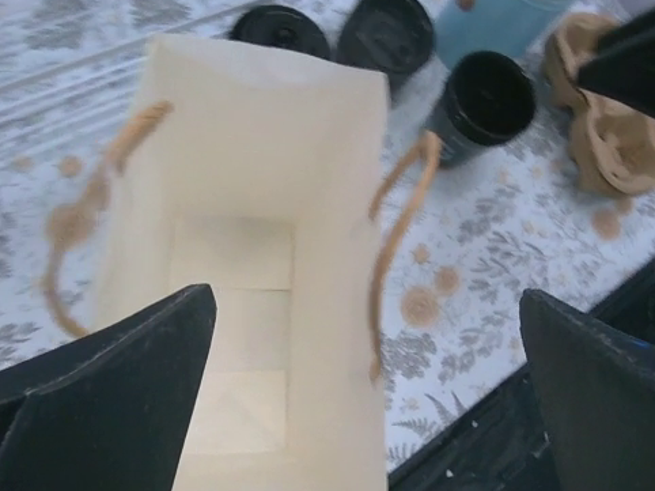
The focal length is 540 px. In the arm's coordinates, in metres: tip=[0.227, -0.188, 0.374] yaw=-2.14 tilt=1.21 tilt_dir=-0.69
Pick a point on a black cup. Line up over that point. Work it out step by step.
Black cup: at (484, 108)
Where the gripper would land: (248, 371)
Gap right in the image ≈ 0.209 m
Gap up in the image ≈ 0.258 m
Image right, in the arm's axes = (cos(yaw), sin(yaw)) = (cos(-2.14), sin(-2.14)) = (-0.539, -0.842)
Image up, in the arm's axes = (-sin(yaw), cos(yaw)) = (0.842, -0.539)
Move = gap right · image right + gap up · image up = 0.209 · (-0.539, -0.842) + 0.258 · (0.842, -0.539) = (0.105, -0.315) m
Goal = tip + move = (0.227, -0.188) + (0.105, -0.315) = (0.332, -0.503) m
Distance to move = √(0.105² + (-0.315)²) = 0.332 m
Lined up already (within 0.02 m)? 0.332 ≥ 0.02, so no
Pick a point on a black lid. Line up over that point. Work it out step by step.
Black lid: at (279, 26)
Where the gripper would land: (248, 371)
Gap right in the image ≈ -0.005 m (as if seen from straight overhead; perspective puts the point's pixel right of the landing spot)
Gap up in the image ≈ 0.271 m
Image right, in the arm's axes = (cos(yaw), sin(yaw)) = (cos(-2.14), sin(-2.14)) = (-0.539, -0.842)
Image up, in the arm's axes = (-sin(yaw), cos(yaw)) = (0.842, -0.539)
Move = gap right · image right + gap up · image up = -0.005 · (-0.539, -0.842) + 0.271 · (0.842, -0.539) = (0.231, -0.142) m
Goal = tip + move = (0.227, -0.188) + (0.231, -0.142) = (0.458, -0.330) m
Distance to move = √(0.231² + (-0.142)²) = 0.271 m
Lined up already (within 0.02 m)? 0.271 ≥ 0.02, so no
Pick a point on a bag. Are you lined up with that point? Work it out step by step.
Bag: at (237, 181)
Where the gripper would land: (248, 371)
Gap right in the image ≈ -0.028 m
Gap up in the image ≈ 0.133 m
Image right, in the arm's axes = (cos(yaw), sin(yaw)) = (cos(-2.14), sin(-2.14)) = (-0.539, -0.842)
Image up, in the arm's axes = (-sin(yaw), cos(yaw)) = (0.842, -0.539)
Move = gap right · image right + gap up · image up = -0.028 · (-0.539, -0.842) + 0.133 · (0.842, -0.539) = (0.127, -0.048) m
Goal = tip + move = (0.227, -0.188) + (0.127, -0.048) = (0.354, -0.236) m
Distance to move = √(0.127² + (-0.048)²) = 0.136 m
Lined up (within 0.02 m)? 0.136 ≥ 0.02, so no
